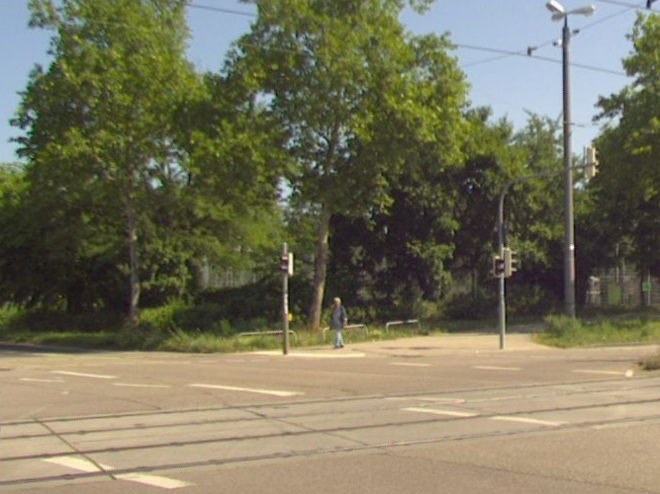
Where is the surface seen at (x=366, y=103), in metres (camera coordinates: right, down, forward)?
(1.49, -5.42, 38.85)

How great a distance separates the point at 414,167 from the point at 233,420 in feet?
85.9

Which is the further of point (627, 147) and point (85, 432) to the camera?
point (627, 147)

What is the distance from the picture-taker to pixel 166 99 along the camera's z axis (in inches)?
1584

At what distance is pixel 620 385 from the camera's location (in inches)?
636

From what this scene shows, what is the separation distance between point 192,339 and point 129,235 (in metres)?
8.08

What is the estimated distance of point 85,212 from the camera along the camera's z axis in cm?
5158

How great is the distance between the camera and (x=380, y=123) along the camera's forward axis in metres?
34.8

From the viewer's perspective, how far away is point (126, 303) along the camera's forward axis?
4792 centimetres

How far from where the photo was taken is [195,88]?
145ft

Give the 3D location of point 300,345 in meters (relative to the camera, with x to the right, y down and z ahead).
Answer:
(-0.87, 3.11, 32.66)

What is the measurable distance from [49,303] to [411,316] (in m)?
21.8

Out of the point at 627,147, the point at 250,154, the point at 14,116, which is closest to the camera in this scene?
the point at 250,154

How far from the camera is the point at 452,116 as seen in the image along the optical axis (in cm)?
3505

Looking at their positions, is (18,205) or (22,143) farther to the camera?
(18,205)

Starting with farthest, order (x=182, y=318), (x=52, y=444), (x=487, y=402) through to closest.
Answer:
1. (x=182, y=318)
2. (x=487, y=402)
3. (x=52, y=444)

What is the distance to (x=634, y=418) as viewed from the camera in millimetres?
11579

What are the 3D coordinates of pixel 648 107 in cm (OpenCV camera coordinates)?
(1297, -560, 3901)

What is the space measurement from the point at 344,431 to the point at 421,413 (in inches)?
70.7

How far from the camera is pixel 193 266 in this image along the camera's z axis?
52233 mm

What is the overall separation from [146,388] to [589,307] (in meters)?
32.9

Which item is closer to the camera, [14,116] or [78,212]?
[14,116]

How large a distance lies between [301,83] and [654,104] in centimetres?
1375
